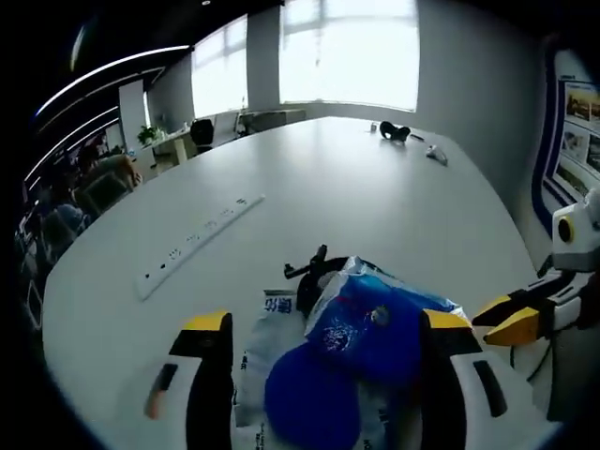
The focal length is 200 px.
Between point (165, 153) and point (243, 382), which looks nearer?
point (243, 382)

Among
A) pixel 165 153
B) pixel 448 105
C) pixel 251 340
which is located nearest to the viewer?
pixel 251 340

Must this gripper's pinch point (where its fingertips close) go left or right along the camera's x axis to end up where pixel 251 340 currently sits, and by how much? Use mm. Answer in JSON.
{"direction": "left", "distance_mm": 59}

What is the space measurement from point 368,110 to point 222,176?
2.041m

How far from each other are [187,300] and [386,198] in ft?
1.257

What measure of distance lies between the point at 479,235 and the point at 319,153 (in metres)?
0.526

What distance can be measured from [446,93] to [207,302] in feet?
7.839

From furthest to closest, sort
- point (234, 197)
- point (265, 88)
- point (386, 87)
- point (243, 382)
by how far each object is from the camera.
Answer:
1. point (265, 88)
2. point (386, 87)
3. point (234, 197)
4. point (243, 382)

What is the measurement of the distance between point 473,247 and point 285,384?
33.7 cm

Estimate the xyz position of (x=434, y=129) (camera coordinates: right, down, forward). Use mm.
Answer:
(1236, -1084, 1659)

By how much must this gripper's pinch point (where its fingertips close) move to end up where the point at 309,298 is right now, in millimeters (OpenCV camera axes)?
(-6, 14, 58)

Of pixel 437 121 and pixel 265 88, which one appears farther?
pixel 265 88

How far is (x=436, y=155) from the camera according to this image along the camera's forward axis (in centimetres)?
62.6

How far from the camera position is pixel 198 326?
0.080 m

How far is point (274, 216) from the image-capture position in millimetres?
333

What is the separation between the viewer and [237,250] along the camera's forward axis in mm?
266

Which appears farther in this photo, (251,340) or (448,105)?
(448,105)

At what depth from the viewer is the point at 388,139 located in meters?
0.860

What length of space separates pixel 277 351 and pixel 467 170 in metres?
0.838

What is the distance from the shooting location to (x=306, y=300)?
0.594ft

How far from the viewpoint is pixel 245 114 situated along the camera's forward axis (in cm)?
230.4

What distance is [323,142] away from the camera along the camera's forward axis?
0.746 meters

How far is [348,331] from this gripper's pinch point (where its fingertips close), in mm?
39

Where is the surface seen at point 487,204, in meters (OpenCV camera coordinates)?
(0.450, -0.070, 0.383)

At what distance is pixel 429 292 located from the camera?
0.673 feet

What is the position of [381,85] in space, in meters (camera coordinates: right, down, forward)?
(0.691, -1.618, 1.695)

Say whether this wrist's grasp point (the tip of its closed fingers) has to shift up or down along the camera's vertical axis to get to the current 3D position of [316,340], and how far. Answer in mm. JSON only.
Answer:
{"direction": "down", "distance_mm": 33}
